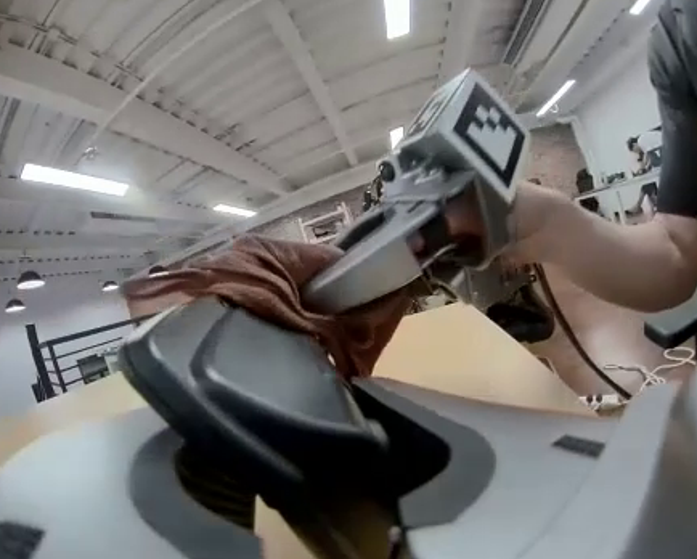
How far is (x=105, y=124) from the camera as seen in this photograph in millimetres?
1144

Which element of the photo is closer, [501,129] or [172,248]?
[501,129]

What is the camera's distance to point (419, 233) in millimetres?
129

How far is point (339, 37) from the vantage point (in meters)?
1.776

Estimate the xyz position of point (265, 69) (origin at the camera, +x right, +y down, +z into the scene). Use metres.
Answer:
(-0.773, -2.180, 1.874)

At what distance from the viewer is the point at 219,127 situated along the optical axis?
2.473m

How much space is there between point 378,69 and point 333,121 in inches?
36.32

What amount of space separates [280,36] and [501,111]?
227.8 centimetres

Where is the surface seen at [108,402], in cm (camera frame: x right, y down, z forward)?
(-49.1, 28.1, 33.3)

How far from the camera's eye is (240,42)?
55.69 inches

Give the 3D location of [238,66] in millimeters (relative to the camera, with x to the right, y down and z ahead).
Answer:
(-995, -2097, 1684)

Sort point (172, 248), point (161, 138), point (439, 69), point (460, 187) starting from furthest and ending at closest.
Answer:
point (172, 248), point (439, 69), point (161, 138), point (460, 187)

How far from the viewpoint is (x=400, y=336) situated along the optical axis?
44.3 cm

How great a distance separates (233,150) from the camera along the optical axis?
308.5 centimetres

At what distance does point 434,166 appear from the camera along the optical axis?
0.501ft

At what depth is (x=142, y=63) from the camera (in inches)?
42.56

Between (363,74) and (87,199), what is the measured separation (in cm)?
425.9

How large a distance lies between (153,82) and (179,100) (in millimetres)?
383

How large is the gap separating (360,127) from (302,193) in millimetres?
1828

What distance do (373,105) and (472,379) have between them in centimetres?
414.1

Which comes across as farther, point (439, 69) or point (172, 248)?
point (172, 248)

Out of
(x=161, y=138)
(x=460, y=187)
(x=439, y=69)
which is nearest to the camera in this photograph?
(x=460, y=187)
